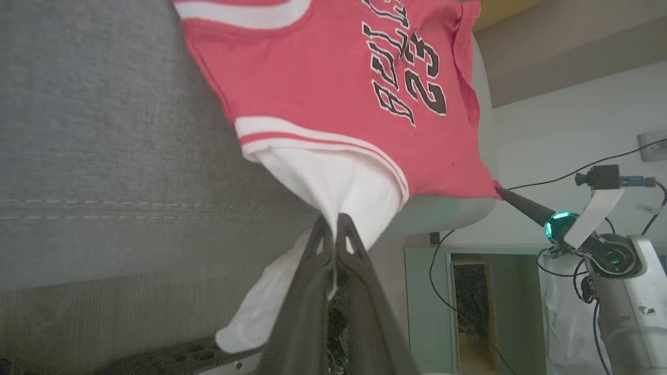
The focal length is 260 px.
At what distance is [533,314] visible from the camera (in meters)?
0.671

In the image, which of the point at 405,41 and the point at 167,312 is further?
the point at 167,312

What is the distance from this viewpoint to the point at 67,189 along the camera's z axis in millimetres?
99

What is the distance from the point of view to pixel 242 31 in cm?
12.7

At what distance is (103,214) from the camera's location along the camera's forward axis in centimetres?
11.0

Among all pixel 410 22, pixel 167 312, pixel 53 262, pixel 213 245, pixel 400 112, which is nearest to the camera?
pixel 53 262

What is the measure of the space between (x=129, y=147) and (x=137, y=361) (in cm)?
35.1

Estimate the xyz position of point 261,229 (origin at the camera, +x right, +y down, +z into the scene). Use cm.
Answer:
(-4.9, 2.1, 17.4)

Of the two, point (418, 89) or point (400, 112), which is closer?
point (400, 112)

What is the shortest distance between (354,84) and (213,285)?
38.7 centimetres

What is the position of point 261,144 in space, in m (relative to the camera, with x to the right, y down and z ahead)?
(-0.029, -0.022, 0.104)

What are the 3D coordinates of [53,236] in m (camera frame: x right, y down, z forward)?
(-0.117, 0.016, 0.101)

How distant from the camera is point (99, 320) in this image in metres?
0.301

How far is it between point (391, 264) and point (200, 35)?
32.51 inches

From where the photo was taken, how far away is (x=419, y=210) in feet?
1.130

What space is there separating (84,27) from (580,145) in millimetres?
1152

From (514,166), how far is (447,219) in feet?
2.297

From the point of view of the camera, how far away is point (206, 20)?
115 mm

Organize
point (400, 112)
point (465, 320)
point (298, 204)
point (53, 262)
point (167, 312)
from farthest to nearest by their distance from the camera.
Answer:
point (465, 320)
point (167, 312)
point (400, 112)
point (298, 204)
point (53, 262)

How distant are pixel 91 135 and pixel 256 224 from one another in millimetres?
94

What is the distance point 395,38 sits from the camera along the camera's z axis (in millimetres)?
238

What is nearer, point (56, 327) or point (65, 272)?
point (65, 272)

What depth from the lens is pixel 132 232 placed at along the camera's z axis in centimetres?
12.1
